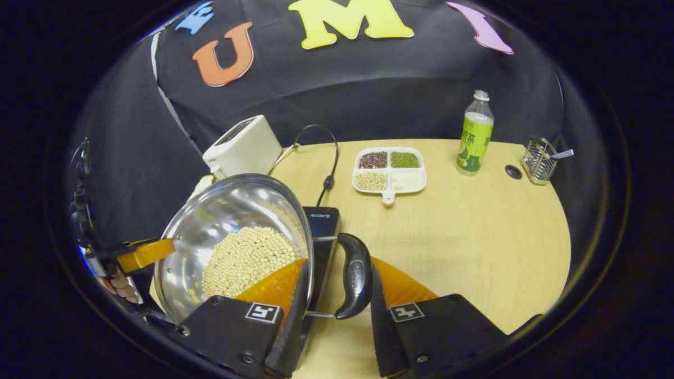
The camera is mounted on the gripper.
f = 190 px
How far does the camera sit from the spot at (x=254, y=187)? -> ~21.7 cm.
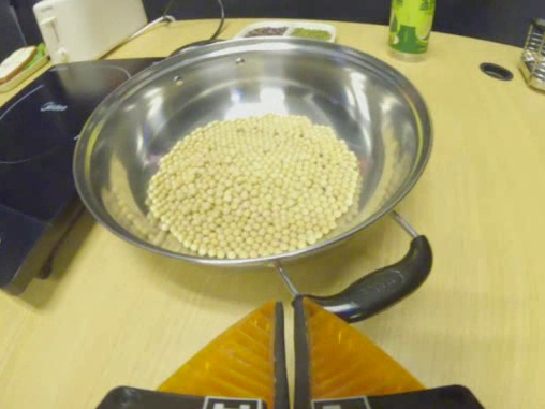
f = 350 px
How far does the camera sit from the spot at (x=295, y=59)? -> ~32.7 cm.
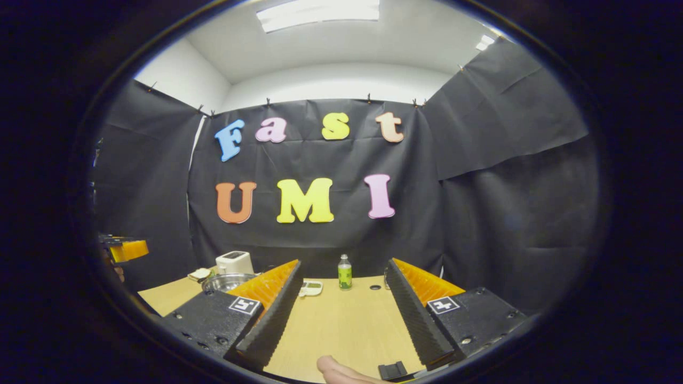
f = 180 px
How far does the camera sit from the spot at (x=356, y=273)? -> ~98.1 cm.
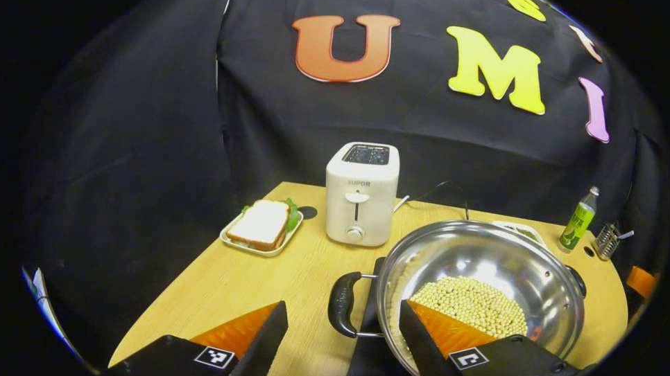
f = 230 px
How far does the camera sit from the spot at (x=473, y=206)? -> ~60.8 cm.
